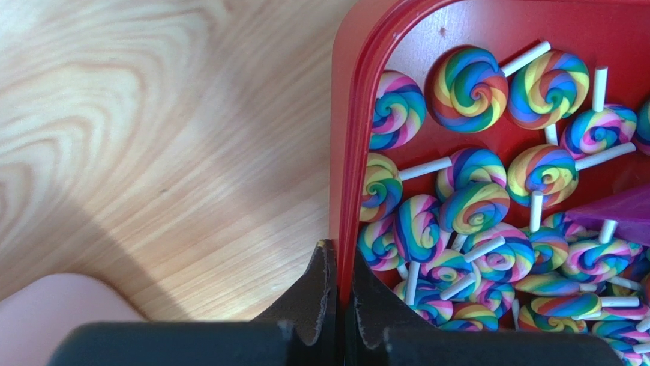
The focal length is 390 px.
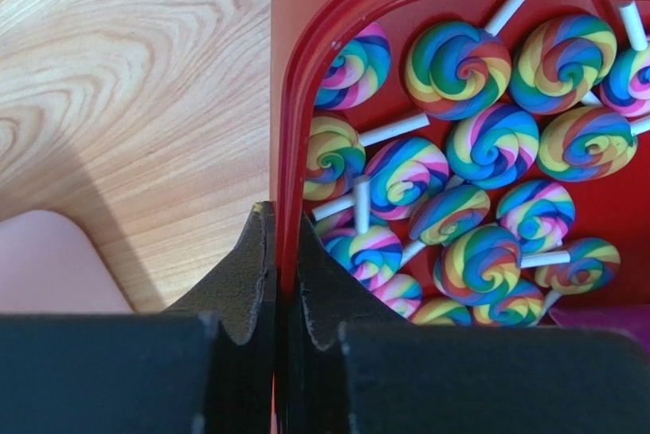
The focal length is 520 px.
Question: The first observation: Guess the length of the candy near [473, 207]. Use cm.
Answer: ~2.8 cm

